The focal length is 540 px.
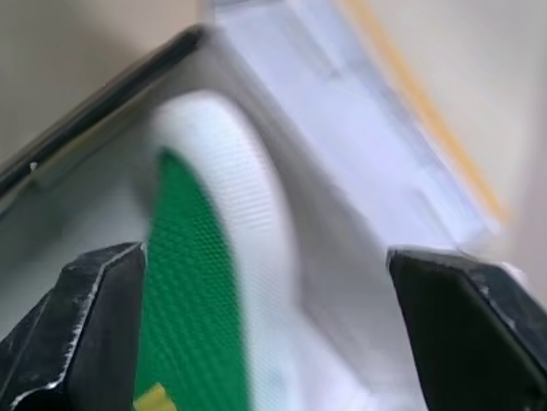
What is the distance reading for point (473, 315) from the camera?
0.247 feet

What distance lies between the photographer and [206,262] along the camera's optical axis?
0.156 metres

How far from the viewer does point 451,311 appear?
81 millimetres

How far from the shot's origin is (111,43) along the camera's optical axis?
0.709ft

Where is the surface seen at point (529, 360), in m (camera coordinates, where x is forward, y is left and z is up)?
(0.064, -0.030, -0.018)

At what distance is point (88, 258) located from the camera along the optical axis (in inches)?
3.35

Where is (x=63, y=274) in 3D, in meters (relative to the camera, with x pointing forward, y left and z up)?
(0.077, 0.031, -0.010)

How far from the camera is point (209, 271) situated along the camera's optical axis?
156 millimetres

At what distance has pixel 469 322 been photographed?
76mm

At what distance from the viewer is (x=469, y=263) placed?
0.084m

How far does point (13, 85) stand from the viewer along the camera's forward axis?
19.1cm
